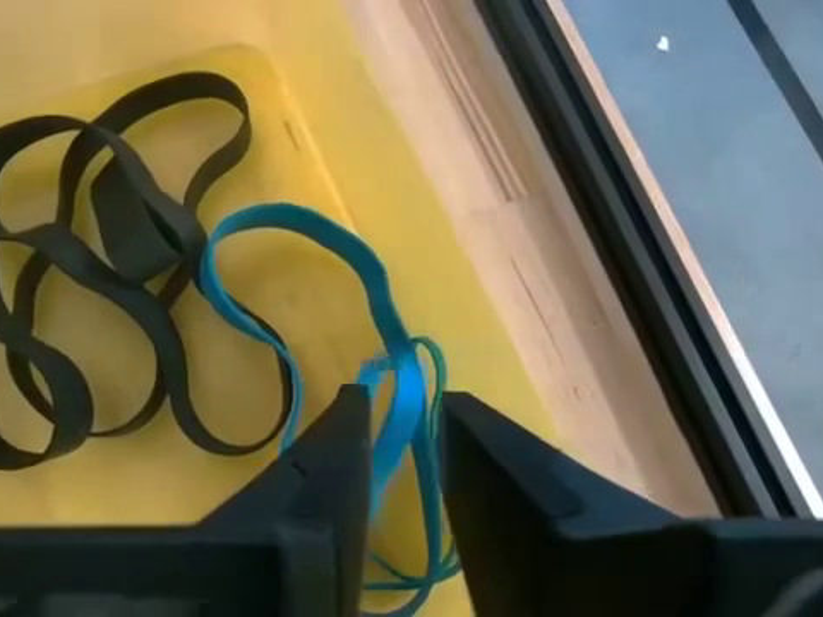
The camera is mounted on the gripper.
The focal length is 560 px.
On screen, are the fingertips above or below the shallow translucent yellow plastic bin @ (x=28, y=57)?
below
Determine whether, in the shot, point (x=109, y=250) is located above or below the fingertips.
above
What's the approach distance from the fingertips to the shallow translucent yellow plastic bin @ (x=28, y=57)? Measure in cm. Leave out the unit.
14.7
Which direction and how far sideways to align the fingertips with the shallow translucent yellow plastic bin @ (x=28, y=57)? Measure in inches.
left 5.6
